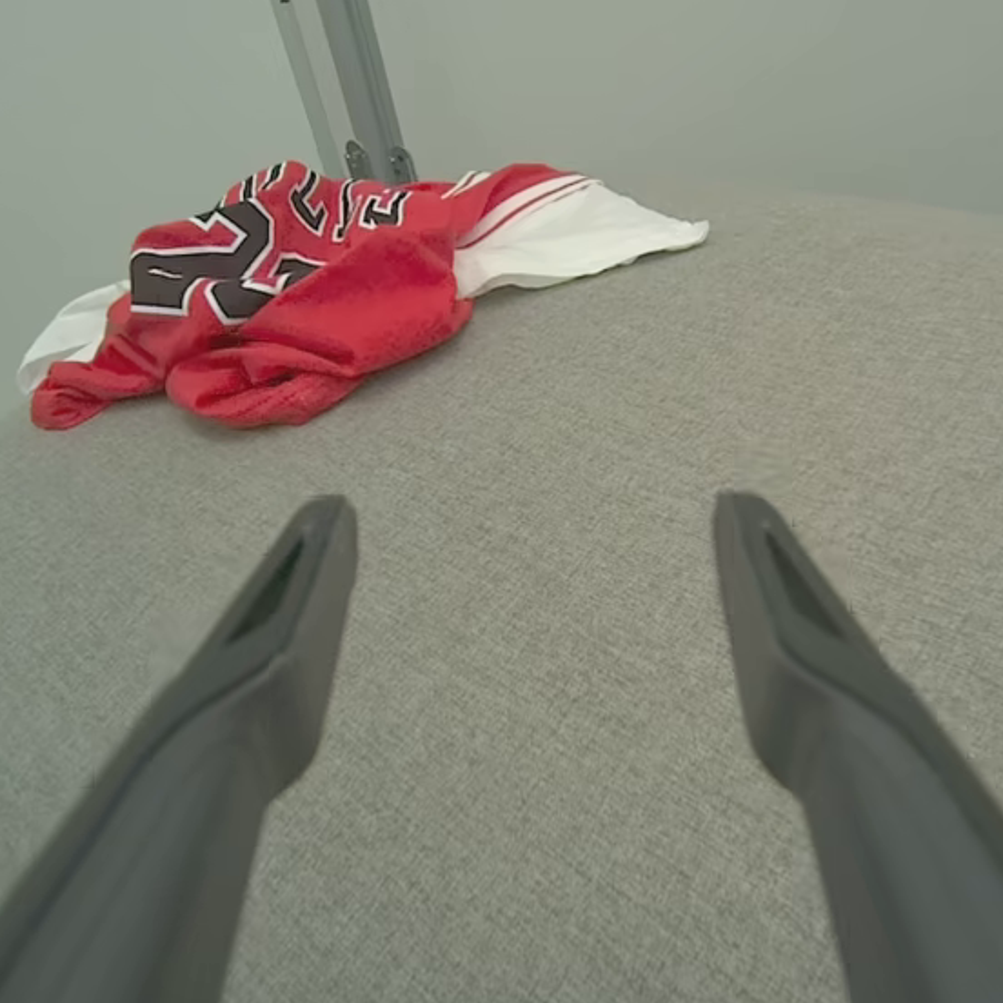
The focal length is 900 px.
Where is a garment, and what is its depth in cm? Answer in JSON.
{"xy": [295, 287], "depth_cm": 37.0}
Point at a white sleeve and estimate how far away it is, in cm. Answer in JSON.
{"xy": [69, 338], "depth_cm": 46.9}
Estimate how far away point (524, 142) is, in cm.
97.5
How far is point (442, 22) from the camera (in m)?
0.95
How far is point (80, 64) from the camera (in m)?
0.77
